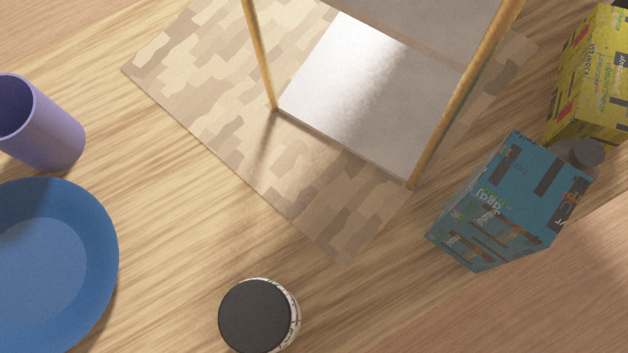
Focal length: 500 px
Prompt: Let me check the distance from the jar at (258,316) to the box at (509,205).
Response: About 9.5 in.

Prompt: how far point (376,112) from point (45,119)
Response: About 15.1 in.

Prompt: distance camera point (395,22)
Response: About 13.8 in.

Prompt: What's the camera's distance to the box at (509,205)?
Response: About 15.6 in.

